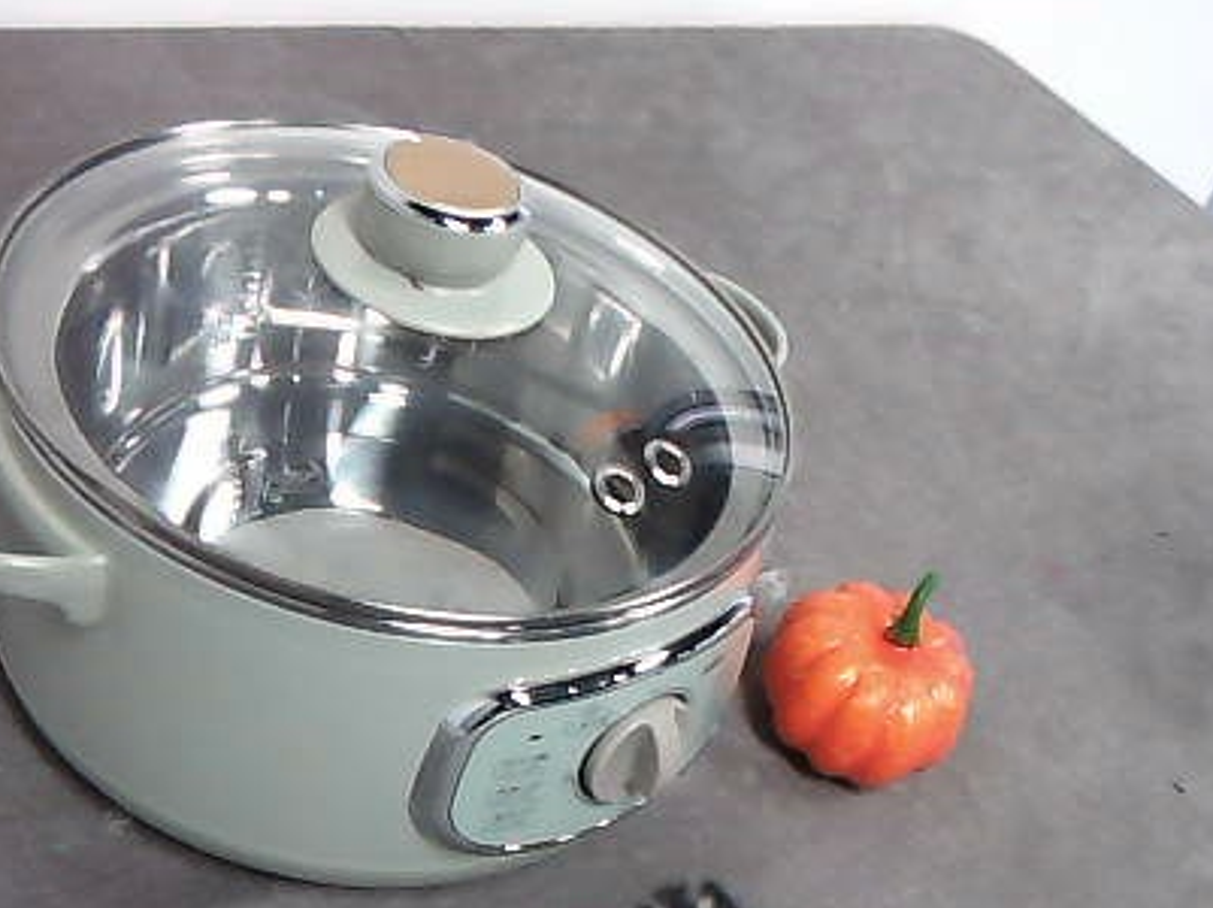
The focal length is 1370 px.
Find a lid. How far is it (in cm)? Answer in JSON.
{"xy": [385, 379], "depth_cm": 49.7}
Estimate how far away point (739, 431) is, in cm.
46.0
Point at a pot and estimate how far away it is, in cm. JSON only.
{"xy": [379, 455], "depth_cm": 52.6}
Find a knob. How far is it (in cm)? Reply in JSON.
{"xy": [642, 749], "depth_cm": 40.2}
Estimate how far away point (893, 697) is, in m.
0.52
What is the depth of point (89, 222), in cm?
41.1
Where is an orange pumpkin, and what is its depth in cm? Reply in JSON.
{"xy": [869, 679], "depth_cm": 51.6}
